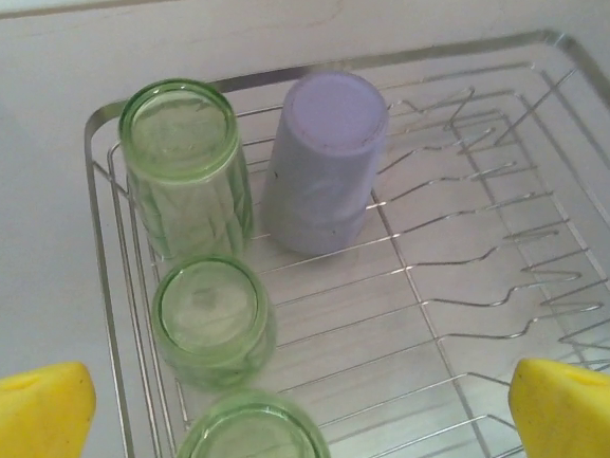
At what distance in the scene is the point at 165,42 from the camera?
0.44 metres

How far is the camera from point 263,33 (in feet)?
1.53

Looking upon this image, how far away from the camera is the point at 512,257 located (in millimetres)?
388

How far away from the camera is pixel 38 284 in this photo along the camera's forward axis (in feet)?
1.07

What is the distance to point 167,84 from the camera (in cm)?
21.5

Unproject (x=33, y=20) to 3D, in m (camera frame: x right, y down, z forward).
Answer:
(-0.294, -0.225, 0.436)

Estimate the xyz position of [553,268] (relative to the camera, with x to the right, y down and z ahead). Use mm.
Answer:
(230, 36, 389)

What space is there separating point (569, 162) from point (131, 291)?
1.468 feet

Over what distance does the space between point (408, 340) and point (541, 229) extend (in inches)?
7.11

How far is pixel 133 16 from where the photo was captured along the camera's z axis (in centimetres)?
45.5

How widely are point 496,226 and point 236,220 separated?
0.866 ft

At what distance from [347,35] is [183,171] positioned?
1.177 ft

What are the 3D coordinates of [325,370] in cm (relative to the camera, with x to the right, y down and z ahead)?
(1.6, 11.1, 32.6)

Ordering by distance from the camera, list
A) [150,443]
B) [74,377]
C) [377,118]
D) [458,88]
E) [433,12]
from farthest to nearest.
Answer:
[433,12] > [458,88] > [150,443] > [377,118] > [74,377]

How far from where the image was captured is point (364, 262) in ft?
1.21

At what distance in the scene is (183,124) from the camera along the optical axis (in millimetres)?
210

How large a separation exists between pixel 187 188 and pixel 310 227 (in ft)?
0.37

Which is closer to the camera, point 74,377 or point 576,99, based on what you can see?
point 74,377

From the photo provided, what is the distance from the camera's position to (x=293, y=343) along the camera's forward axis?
12.96 inches

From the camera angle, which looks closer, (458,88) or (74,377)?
(74,377)

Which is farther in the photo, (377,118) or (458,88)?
(458,88)

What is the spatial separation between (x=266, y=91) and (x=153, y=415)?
0.32 m

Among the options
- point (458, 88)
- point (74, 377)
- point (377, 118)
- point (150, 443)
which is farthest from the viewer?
point (458, 88)
